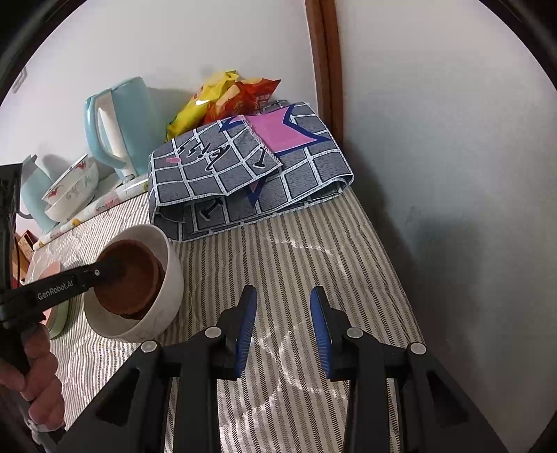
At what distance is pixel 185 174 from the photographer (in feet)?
0.815

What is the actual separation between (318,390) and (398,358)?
0.349 feet

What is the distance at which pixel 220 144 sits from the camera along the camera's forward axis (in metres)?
0.273

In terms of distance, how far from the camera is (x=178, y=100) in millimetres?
382

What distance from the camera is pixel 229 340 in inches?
2.88

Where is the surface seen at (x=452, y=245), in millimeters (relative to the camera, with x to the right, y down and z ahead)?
(229, 11, 224)

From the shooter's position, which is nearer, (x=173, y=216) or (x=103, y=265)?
(x=103, y=265)

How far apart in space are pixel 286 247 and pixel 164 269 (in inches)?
5.02

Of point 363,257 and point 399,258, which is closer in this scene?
point 363,257

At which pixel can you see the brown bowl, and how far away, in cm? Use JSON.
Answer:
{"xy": [129, 282], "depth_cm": 15.2}

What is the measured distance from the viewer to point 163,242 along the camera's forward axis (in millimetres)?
180

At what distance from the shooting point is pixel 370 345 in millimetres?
69

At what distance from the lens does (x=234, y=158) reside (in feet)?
0.877

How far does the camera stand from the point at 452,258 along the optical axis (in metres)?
0.227

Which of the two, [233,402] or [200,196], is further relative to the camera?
[200,196]

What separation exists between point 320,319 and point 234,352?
42mm

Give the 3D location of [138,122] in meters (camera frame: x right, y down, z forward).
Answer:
(-0.263, -0.210, 0.283)

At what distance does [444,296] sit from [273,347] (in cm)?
27.2
